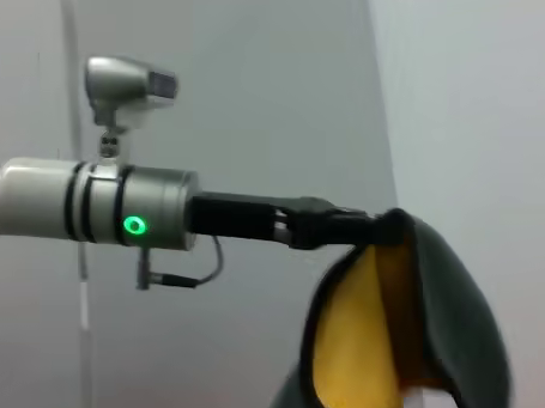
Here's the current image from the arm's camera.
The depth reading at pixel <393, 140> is 36 inches.
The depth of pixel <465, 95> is 32 inches.
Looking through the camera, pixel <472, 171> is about 32 inches away.
